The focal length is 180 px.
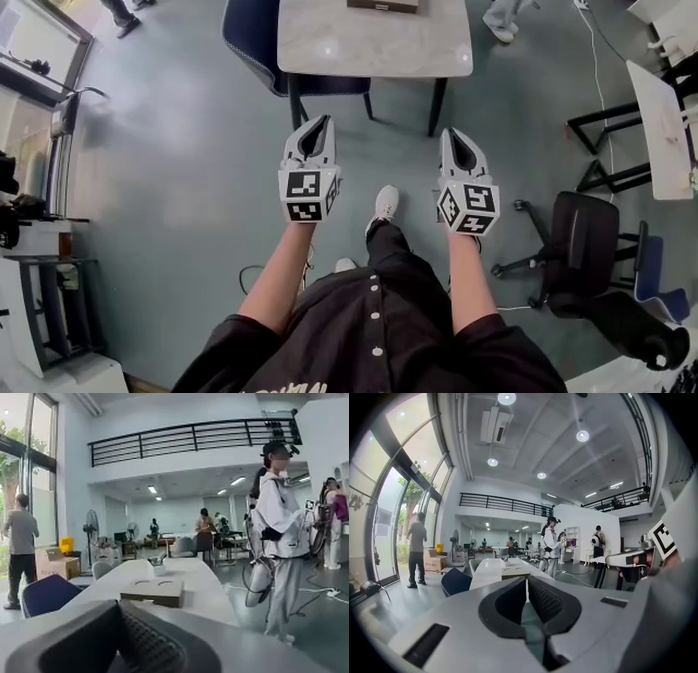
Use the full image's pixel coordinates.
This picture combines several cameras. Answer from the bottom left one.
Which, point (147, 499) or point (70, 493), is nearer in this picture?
point (70, 493)

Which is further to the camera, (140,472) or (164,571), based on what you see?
(140,472)

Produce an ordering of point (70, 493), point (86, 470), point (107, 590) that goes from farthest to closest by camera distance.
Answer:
point (86, 470)
point (70, 493)
point (107, 590)

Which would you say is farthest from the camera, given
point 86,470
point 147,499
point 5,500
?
point 147,499

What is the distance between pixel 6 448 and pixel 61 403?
2299 millimetres

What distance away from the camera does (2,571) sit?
190.3cm

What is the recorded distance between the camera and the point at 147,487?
5.817m

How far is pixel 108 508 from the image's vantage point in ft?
19.776

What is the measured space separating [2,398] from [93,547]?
389.5 cm

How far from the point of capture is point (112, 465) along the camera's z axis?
4315 mm

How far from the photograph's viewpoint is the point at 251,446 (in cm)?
416.4

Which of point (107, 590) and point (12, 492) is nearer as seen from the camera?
point (107, 590)

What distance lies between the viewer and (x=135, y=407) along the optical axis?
4257 millimetres

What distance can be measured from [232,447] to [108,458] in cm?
331.1

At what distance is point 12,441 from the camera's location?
187.4 cm

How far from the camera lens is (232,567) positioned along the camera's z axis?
3.636m

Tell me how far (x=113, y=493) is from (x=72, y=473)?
2.446 meters

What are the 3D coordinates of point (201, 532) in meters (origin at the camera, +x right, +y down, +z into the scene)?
(0.522, -0.009, 3.501)

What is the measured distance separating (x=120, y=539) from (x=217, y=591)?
5877 mm

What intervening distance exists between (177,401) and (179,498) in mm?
3473

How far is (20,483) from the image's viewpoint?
2.226 meters

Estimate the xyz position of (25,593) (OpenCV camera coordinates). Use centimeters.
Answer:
(-58.1, 26.9, 53.5)

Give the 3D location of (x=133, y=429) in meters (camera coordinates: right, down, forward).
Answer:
(-1.019, -2.892, 4.315)
